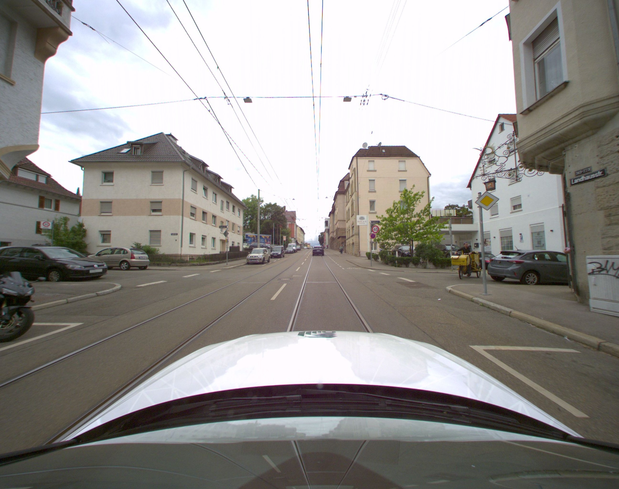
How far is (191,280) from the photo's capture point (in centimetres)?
1075

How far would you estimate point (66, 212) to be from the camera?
29611 mm

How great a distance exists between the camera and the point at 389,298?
665 cm

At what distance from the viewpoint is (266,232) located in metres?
69.2

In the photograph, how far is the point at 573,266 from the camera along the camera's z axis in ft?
17.5

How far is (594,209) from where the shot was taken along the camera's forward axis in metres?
5.01

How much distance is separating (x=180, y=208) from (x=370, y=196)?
83.0ft

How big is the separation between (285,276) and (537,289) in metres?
9.68

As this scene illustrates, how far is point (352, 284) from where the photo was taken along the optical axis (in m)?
9.08

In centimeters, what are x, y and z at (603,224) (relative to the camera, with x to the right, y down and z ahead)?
(605, -38, 483)

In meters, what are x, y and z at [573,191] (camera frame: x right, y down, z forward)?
(6.07, -1.19, 5.43)

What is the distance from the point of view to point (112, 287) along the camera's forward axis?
8.13m

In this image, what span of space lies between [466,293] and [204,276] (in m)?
11.8

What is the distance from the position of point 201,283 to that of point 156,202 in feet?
55.7

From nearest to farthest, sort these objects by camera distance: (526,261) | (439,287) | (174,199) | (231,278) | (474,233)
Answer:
1. (439,287)
2. (526,261)
3. (231,278)
4. (174,199)
5. (474,233)

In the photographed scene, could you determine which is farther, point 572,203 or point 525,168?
point 525,168

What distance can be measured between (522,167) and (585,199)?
2174 millimetres

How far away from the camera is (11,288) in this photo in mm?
3923

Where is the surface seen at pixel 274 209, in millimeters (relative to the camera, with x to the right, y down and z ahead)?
(-12344, -10409, 71787)

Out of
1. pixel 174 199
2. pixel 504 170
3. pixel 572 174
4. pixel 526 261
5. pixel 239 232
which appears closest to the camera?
pixel 572 174

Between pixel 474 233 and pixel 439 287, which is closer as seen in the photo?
pixel 439 287

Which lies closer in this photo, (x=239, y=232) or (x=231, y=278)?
(x=231, y=278)

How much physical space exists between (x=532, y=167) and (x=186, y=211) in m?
25.4
